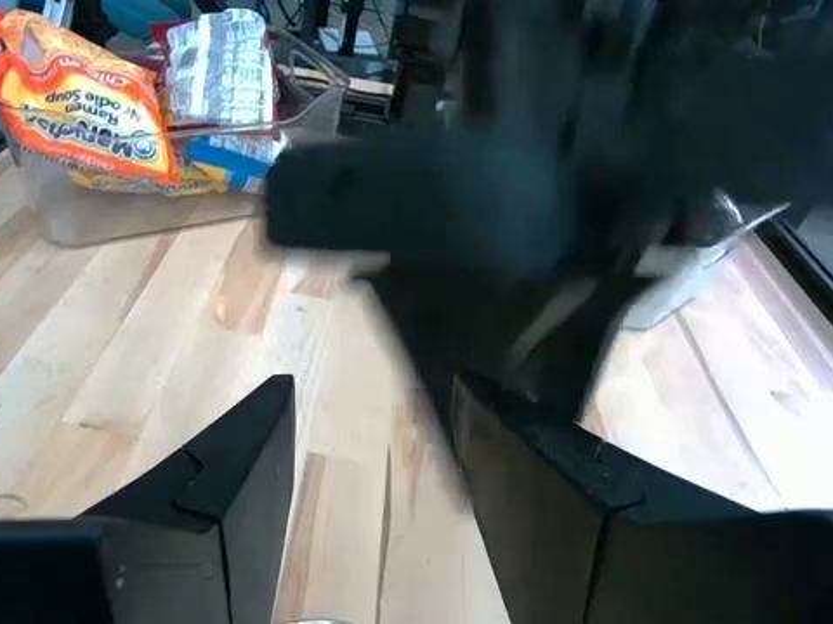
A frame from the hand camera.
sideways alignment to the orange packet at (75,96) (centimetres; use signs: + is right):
-19
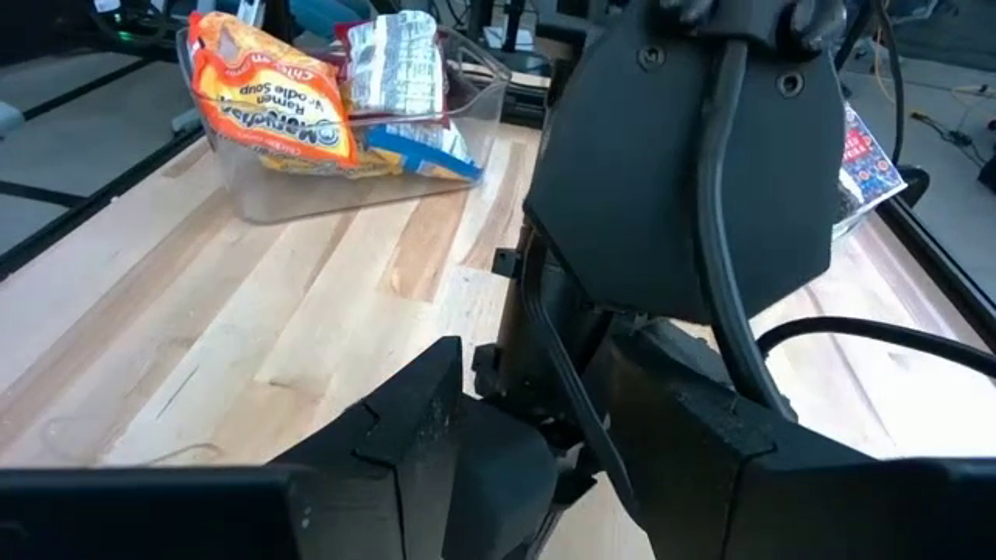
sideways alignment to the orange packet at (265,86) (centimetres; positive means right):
-19
